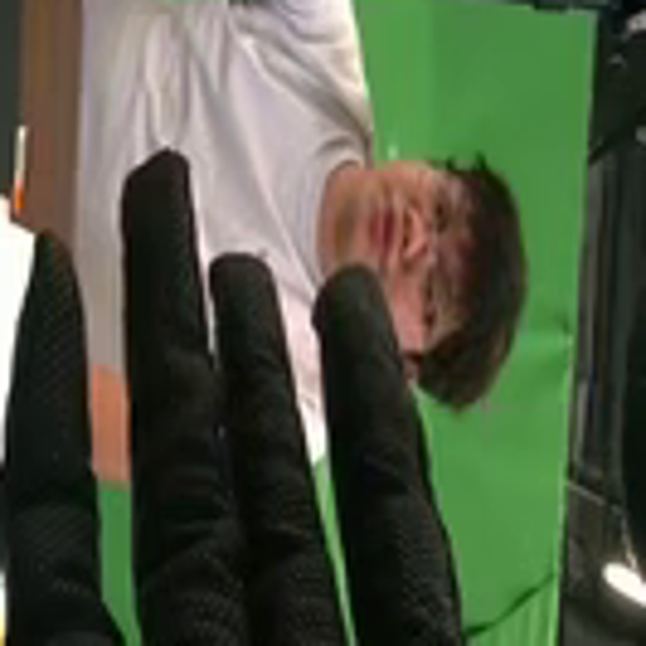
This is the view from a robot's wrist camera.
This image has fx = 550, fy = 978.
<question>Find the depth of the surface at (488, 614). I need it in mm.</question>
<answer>It's about 1419 mm away.</answer>
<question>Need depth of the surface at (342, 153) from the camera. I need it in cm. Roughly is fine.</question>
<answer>Looks like 78 cm.</answer>
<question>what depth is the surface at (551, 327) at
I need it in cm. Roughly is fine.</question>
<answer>Looks like 146 cm.</answer>
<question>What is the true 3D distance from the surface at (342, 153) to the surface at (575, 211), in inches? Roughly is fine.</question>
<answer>Looks like 36 in.</answer>
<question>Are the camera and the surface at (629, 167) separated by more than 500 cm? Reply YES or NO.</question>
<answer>NO</answer>
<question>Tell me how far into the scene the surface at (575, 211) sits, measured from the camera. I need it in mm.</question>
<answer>Maybe 1478 mm.</answer>
